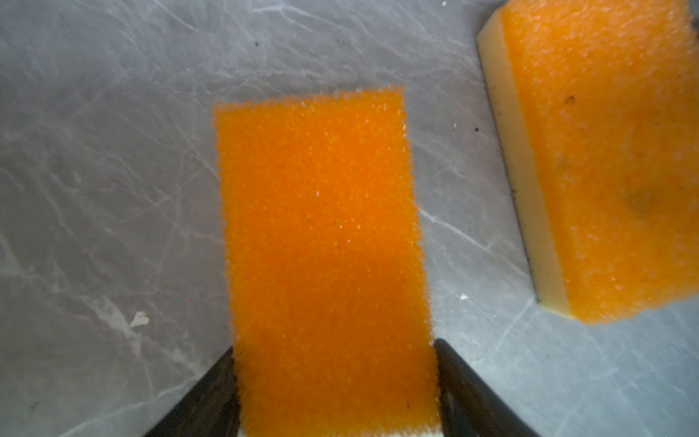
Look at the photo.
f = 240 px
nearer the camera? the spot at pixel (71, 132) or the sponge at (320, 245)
The sponge at (320, 245)
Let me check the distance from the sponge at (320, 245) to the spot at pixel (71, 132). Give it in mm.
~117 millimeters
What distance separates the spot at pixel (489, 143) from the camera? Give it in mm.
~108 millimeters
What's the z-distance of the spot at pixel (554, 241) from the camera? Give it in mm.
~90 millimeters
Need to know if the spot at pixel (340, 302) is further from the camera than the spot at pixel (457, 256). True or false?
False
